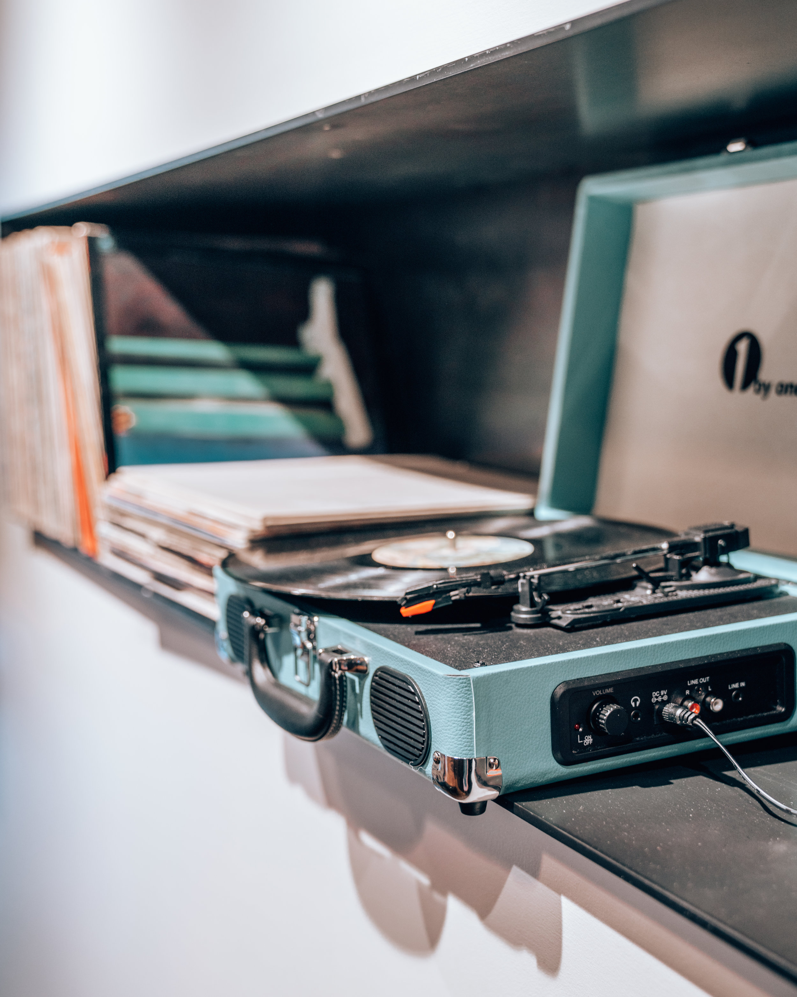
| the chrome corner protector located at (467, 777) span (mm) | 38 |
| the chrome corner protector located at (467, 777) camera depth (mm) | 771 |
